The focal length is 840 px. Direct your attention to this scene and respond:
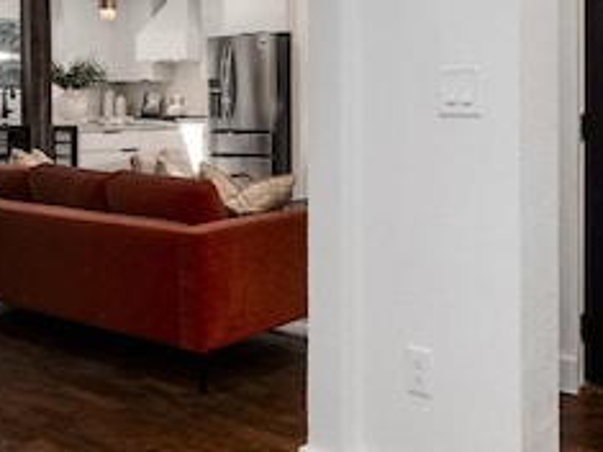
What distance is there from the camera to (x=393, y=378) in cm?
250

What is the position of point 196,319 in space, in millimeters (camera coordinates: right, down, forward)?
(-406, 361, 3553)

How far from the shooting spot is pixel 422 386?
243cm

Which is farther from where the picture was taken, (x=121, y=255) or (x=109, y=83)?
(x=109, y=83)

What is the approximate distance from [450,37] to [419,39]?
10cm

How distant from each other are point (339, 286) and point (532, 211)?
613mm

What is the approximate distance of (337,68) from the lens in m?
2.41

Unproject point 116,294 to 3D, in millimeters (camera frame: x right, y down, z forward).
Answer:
(-785, 277, 3882)

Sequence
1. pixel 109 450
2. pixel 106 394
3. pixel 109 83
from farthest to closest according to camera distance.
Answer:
1. pixel 109 83
2. pixel 106 394
3. pixel 109 450

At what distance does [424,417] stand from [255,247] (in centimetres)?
148

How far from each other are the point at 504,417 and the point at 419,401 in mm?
269

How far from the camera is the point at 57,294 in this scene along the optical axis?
420cm

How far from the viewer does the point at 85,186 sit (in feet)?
13.9

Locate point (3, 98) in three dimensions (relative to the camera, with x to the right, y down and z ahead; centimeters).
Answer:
(-331, -147, 990)

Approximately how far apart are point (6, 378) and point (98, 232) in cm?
71

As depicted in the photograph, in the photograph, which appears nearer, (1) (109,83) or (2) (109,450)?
(2) (109,450)

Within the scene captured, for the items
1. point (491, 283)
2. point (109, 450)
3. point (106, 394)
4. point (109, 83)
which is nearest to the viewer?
point (491, 283)

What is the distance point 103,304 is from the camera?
3.96 m

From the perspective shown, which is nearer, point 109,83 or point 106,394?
point 106,394

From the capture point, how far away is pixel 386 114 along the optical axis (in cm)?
240

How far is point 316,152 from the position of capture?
8.12 ft

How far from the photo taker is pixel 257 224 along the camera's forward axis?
12.3 feet

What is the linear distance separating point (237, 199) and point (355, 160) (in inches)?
60.3
